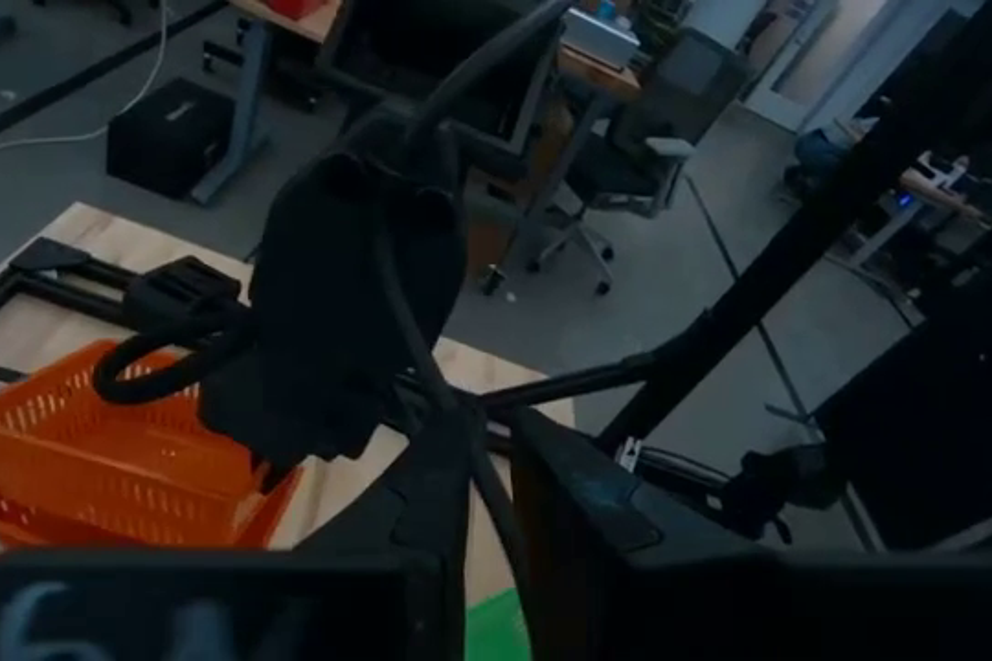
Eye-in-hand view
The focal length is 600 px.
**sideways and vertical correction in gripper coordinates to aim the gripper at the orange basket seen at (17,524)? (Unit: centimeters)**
left by 24.6cm; down by 15.3cm

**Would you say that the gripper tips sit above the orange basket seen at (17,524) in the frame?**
yes

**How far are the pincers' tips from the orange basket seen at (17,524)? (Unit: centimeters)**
33.8cm

